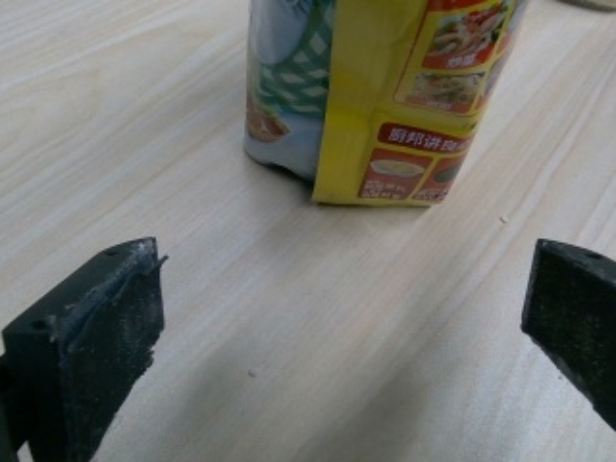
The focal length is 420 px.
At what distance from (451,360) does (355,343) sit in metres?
0.029

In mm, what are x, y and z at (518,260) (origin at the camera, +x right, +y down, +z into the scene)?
(72, 10, 143)

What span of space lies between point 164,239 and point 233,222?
0.023 meters

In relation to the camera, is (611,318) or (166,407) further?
(166,407)

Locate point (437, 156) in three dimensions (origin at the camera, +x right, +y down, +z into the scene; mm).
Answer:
(37, -21, 118)

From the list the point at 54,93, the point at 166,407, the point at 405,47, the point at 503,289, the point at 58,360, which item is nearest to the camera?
the point at 58,360

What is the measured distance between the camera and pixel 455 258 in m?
0.141

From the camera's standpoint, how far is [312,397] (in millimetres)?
115

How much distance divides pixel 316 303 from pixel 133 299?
2.48 inches

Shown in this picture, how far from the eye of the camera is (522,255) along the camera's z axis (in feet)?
0.472

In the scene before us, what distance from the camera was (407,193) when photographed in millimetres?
137

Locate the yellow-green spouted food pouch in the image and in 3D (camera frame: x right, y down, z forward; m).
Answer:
[380,87], at (0.016, -0.032, 0.094)

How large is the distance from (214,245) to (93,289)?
7.0 cm

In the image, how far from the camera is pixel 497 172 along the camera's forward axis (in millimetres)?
162

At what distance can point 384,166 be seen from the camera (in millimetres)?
122

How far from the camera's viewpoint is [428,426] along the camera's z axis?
4.47 inches

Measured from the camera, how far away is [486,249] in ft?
0.472

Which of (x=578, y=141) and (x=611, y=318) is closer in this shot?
(x=611, y=318)
